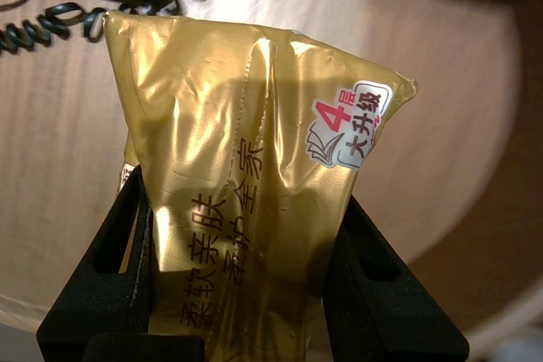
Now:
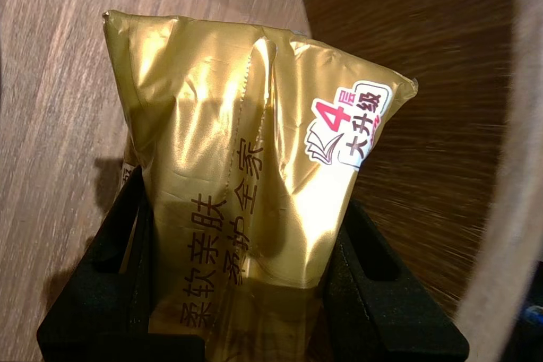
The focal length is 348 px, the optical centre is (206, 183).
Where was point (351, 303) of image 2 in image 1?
on the gripper
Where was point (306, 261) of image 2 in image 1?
moved
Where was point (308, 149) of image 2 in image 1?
moved
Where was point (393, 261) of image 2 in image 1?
on the gripper
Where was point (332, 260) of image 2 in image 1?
on the gripper
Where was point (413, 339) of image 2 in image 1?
on the gripper
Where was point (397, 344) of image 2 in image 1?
on the gripper
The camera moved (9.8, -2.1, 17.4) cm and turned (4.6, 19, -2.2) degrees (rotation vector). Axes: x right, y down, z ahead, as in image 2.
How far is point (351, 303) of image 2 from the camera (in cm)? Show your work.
Same point in image 1: it moves with the camera, so can't triangulate
Depth by eye ≈ 6.8 cm
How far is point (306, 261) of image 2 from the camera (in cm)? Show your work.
Same point in image 1: it moved, so can't triangulate
Depth by eye ≈ 7.5 cm
